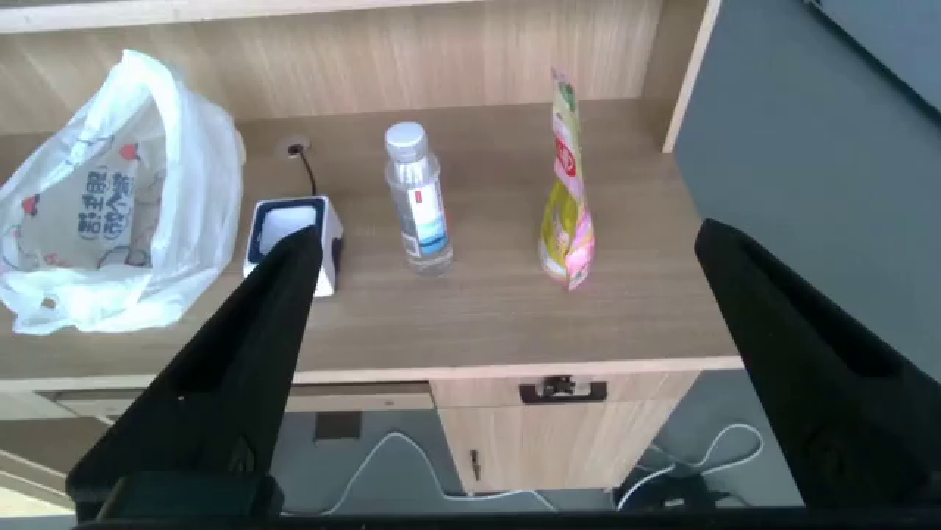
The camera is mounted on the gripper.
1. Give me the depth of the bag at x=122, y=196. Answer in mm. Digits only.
668
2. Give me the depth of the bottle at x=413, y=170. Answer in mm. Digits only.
466
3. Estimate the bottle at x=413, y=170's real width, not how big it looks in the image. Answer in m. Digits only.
0.048
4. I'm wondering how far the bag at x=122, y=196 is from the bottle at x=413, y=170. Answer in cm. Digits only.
47.7
